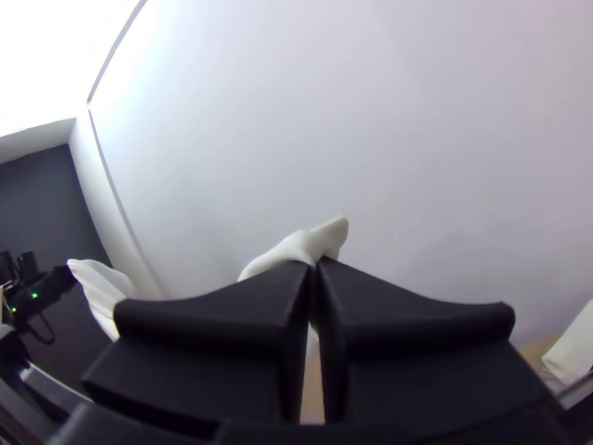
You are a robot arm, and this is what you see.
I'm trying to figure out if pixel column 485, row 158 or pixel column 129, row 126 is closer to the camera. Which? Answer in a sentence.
It's pixel column 485, row 158.

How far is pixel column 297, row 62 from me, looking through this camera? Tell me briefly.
19.6 in, roughly.

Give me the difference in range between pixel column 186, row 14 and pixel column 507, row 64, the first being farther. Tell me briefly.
by 9.9 in

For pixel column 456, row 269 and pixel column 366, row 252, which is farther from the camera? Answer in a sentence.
That would be pixel column 366, row 252.

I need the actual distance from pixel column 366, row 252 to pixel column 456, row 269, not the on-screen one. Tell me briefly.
8.0 in

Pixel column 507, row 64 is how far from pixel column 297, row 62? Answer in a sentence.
The distance is about 15.8 in.

